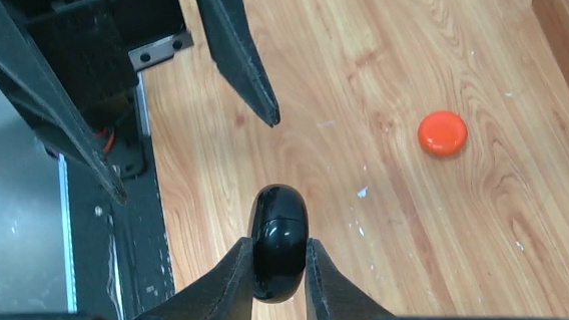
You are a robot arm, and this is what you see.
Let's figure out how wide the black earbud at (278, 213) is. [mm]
20 mm, roughly.

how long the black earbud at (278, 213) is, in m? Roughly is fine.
Best guess, 0.05 m.

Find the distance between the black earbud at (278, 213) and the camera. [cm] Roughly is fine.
I'd say 15 cm.

